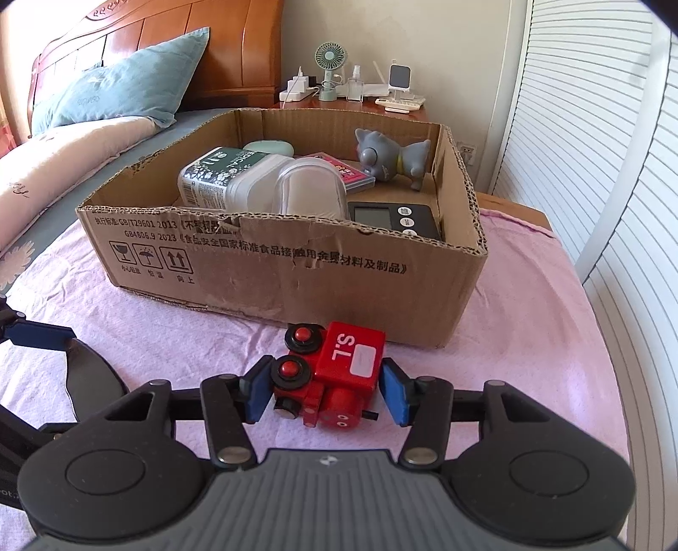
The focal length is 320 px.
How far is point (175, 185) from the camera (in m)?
0.264
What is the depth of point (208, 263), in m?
0.167
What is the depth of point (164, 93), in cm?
74.7
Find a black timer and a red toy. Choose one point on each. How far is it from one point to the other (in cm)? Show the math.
Black timer: at (408, 218), depth ≈ 23.1 cm
Red toy: at (326, 379), depth ≈ 12.6 cm
Offset in the image plane ≈ 11.0 cm
Depth offset = 23.1 - 12.6 = 10.5 cm
Distance = √(offset in the image plane² + depth offset²) = √(11.0² + 10.5²) = 15.2 cm
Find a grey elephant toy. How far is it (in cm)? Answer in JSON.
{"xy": [382, 157], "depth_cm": 27.2}
